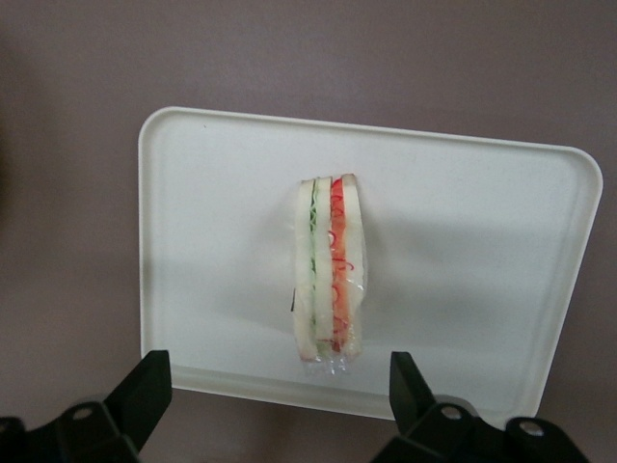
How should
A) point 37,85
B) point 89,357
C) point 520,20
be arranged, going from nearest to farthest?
point 520,20 < point 37,85 < point 89,357

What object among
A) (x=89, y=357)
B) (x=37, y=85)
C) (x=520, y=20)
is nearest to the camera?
(x=520, y=20)

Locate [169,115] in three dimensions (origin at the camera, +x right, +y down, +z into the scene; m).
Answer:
(-0.121, -0.103, 0.317)

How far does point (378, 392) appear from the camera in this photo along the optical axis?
35.9 cm

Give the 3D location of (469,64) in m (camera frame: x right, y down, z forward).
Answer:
(0.122, -0.133, 0.286)

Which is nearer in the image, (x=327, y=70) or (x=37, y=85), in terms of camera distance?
(x=327, y=70)

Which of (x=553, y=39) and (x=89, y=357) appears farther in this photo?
(x=89, y=357)

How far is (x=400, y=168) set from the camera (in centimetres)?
30.9

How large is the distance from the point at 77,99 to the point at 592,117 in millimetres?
422

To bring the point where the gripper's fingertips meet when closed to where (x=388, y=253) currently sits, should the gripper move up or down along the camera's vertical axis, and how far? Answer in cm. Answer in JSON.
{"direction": "up", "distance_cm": 3.8}

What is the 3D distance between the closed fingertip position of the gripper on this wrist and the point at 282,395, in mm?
230

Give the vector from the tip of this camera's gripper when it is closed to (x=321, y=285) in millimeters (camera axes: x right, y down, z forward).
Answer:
(20, -17, 106)

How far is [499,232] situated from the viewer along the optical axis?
313 mm

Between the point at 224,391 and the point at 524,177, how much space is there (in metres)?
0.336

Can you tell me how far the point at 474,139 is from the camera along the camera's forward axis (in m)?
0.296

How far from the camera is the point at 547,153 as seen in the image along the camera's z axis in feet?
0.969

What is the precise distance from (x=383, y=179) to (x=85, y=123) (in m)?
0.265

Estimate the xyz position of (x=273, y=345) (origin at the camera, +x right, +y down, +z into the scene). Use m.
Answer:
(-0.036, 0.105, 0.358)

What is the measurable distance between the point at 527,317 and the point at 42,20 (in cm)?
48.5

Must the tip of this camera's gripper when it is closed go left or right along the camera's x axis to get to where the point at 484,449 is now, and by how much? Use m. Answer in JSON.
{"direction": "right", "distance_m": 0.058}

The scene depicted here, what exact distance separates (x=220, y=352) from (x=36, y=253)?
0.669ft

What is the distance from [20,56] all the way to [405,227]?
36.0 cm

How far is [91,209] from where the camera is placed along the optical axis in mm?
346

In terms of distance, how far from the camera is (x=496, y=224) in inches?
12.26

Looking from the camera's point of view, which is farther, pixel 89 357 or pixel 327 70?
pixel 89 357

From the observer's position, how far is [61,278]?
0.366 meters

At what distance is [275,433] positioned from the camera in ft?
1.258
